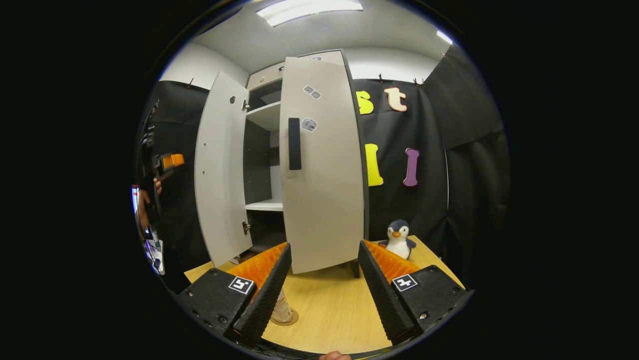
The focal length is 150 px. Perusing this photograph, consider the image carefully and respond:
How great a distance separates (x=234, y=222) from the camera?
0.529 m

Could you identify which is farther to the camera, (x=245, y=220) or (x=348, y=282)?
(x=245, y=220)

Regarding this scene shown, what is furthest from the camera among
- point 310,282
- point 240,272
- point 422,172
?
point 422,172

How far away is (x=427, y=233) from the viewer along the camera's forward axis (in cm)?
87.5

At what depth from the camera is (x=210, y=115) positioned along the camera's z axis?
357mm

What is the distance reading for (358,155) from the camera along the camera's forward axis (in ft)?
1.371

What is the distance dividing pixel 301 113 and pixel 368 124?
0.700 m

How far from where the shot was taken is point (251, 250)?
597mm

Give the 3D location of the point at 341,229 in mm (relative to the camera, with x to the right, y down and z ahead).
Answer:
(61, 117, 406)

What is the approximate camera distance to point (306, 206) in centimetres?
36.9

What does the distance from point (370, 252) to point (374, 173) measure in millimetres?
855

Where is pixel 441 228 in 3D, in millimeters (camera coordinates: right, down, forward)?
(953, 321, 831)

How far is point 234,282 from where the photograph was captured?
6.4 centimetres

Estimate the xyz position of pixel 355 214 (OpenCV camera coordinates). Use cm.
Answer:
(10.2, 7.3, 42.0)

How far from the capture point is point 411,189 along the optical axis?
0.881 meters

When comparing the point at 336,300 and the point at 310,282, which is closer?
the point at 336,300

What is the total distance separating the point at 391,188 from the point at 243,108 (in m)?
1.000

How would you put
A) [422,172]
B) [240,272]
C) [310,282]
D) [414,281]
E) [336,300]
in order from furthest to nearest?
1. [422,172]
2. [310,282]
3. [336,300]
4. [240,272]
5. [414,281]

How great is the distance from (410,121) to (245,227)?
49.80 inches

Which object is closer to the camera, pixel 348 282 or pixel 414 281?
pixel 414 281

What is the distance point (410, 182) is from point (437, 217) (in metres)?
0.406

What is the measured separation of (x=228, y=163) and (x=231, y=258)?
43.0 cm

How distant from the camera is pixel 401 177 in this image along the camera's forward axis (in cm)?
88.1
